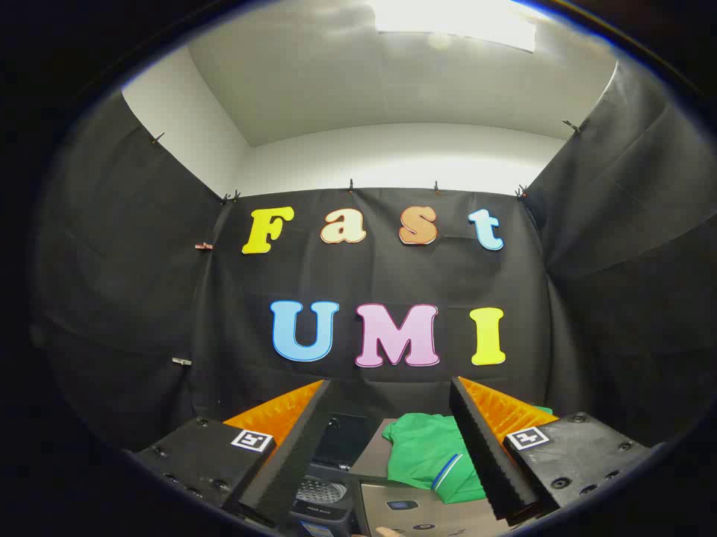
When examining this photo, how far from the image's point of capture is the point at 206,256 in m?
1.240

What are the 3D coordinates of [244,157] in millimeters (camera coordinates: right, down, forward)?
(-1309, -1402, 2239)

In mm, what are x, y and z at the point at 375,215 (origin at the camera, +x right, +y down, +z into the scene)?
(85, -327, 1294)

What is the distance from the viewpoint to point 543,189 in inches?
39.88

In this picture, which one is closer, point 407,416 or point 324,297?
point 407,416

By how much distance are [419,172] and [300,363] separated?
5.431ft

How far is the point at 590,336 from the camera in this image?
2.088 ft

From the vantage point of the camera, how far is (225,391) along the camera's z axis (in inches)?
36.39

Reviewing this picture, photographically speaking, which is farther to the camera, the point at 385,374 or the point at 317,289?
the point at 317,289

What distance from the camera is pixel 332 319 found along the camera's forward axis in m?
1.062

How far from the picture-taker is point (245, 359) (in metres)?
0.997

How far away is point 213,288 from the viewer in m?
1.165

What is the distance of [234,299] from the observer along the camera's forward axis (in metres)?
1.132

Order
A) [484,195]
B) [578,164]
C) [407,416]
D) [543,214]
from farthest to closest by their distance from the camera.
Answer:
[484,195] → [543,214] → [578,164] → [407,416]

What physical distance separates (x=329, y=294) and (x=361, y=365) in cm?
39.1

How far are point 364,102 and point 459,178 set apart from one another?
128.4 cm

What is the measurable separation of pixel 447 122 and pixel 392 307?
221.2 cm

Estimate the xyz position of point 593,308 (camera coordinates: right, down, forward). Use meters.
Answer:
(0.964, 0.181, 0.647)

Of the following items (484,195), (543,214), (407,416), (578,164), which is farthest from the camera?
(484,195)

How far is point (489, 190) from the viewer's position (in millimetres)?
1526

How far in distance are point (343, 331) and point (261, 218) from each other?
889 mm

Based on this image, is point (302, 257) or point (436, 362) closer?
point (436, 362)

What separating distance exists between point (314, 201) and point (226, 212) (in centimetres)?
59.5
